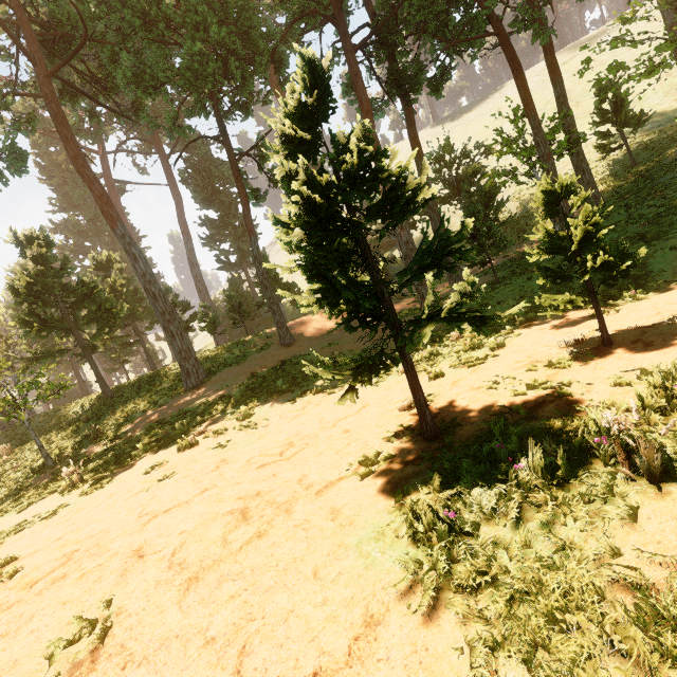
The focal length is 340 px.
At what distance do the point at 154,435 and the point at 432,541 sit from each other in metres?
13.0

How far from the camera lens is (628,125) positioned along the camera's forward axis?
899 inches

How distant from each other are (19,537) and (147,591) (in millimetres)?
6438

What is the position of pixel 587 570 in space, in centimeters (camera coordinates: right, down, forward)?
(198, 185, 269)

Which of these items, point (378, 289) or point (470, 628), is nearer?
point (470, 628)

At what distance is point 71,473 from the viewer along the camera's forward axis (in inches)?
509

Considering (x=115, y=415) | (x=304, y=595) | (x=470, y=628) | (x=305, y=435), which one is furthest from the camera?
(x=115, y=415)

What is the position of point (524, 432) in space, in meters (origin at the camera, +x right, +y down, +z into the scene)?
(2.76, 1.39, 5.04)

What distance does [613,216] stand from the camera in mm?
15484

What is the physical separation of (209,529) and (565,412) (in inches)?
221

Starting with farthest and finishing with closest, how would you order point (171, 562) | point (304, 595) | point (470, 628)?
point (171, 562), point (304, 595), point (470, 628)

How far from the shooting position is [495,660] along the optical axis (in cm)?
241

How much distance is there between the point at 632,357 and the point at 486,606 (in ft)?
18.5

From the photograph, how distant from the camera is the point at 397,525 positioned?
4074 mm

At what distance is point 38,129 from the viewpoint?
39.7 m

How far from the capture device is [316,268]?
470cm

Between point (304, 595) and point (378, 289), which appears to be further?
point (378, 289)

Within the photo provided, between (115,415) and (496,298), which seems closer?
(496,298)

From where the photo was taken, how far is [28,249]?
19.6 m

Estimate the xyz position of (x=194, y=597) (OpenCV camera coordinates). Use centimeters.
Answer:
(-167, 299, 391)

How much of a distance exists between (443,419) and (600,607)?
3.98 m

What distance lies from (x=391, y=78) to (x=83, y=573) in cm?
2372

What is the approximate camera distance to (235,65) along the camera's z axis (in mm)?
14172
